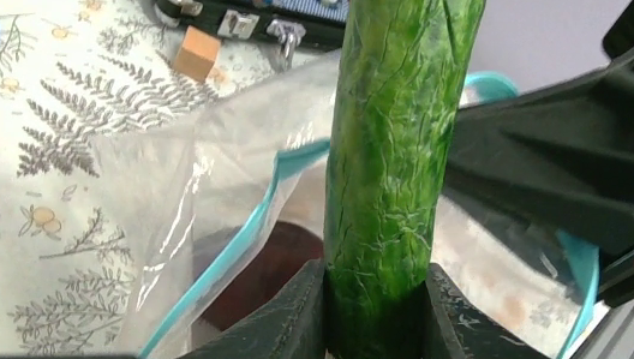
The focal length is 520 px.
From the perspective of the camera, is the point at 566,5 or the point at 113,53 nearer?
the point at 113,53

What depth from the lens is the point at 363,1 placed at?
104mm

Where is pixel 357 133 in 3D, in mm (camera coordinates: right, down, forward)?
(9, -10, 110)

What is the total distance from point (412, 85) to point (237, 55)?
36.8 cm

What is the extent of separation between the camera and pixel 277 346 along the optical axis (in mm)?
85

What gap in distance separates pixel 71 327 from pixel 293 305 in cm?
21.4

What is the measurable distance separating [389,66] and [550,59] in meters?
0.589

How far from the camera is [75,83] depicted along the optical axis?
1.172 ft

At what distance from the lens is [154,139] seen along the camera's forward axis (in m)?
0.356

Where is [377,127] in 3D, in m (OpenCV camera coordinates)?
(0.013, -0.011, 0.107)

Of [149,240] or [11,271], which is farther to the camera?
[149,240]

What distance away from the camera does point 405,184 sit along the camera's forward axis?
0.363ft

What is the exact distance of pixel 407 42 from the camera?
101mm

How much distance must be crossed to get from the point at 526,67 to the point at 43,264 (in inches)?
22.34

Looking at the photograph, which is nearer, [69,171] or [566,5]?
[69,171]

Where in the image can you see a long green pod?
[404,121]

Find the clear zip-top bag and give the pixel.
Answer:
[219, 192]

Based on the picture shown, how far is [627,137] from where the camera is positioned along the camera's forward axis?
0.532ft

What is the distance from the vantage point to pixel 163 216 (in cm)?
32.9
